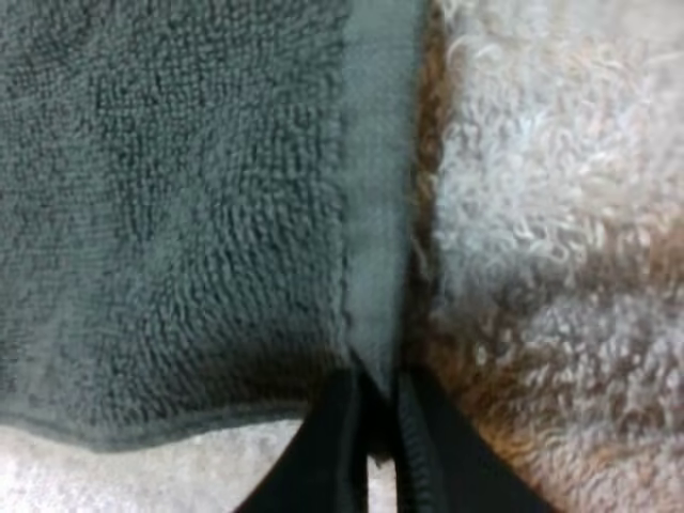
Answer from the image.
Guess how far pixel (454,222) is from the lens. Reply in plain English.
Depth: 10.9 centimeters.
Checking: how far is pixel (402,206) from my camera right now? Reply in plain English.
Around 10.7 centimeters.
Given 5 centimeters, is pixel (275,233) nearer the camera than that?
no
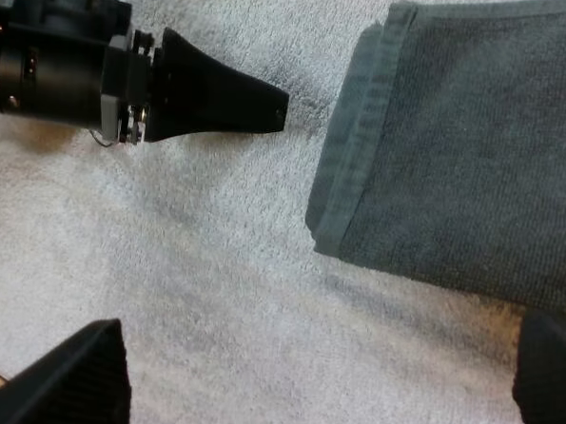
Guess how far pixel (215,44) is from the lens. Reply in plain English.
Depth: 40.5 centimeters.
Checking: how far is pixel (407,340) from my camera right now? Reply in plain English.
Around 31.6 centimeters.
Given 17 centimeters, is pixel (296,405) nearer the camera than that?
no
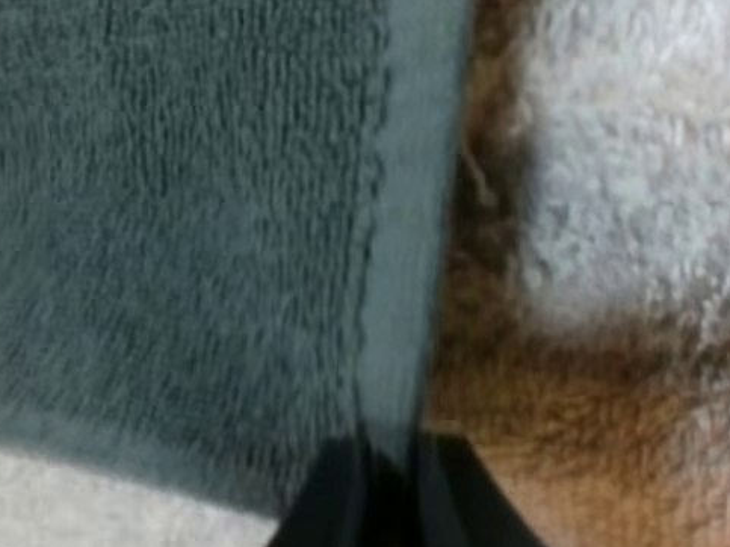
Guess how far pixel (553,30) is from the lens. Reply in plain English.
Depth: 13.3 centimeters.
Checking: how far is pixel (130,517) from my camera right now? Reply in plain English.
Around 18.6 centimeters.
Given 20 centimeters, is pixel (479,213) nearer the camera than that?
yes
